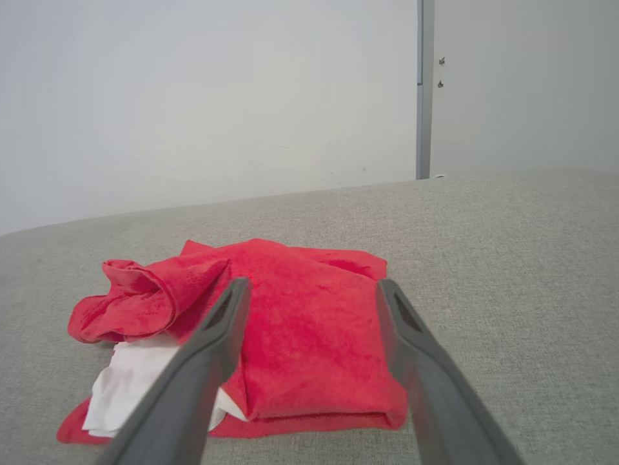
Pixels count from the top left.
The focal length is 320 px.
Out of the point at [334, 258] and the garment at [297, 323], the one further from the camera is the point at [334, 258].
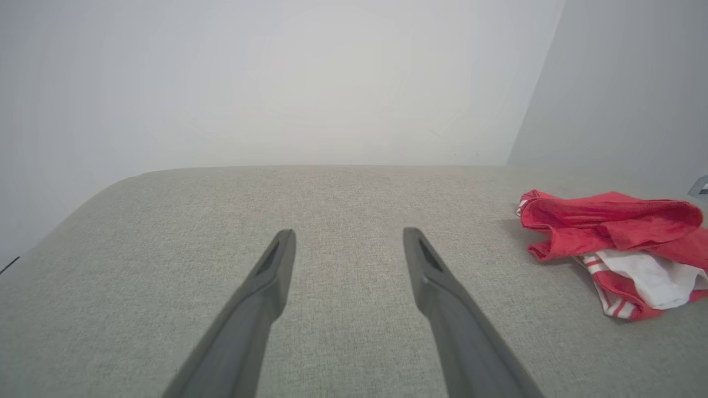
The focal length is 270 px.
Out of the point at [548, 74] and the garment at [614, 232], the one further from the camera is the point at [548, 74].
